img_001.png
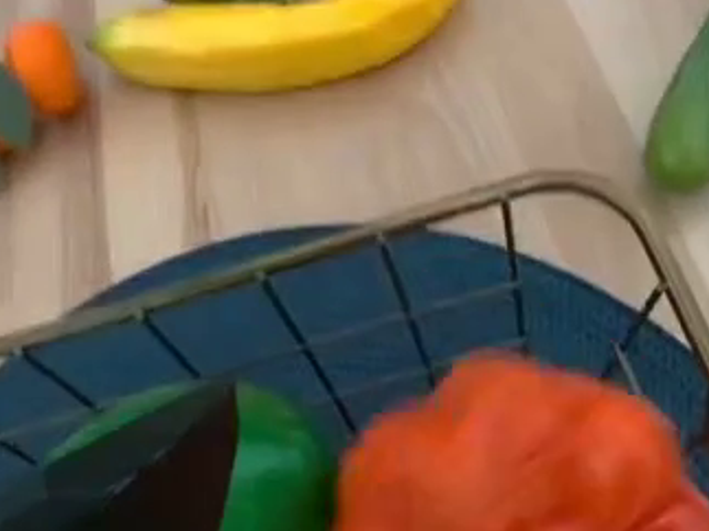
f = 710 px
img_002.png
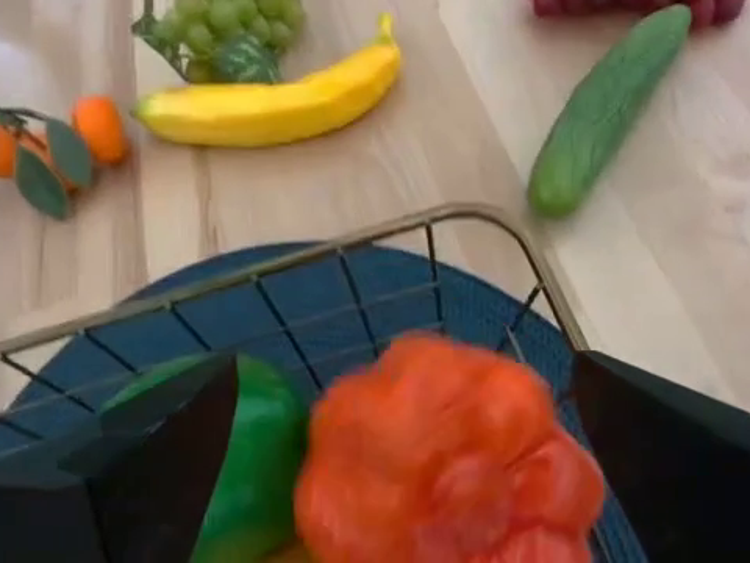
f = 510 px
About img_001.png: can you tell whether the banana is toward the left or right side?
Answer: Left.
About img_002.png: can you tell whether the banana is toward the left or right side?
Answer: Left.
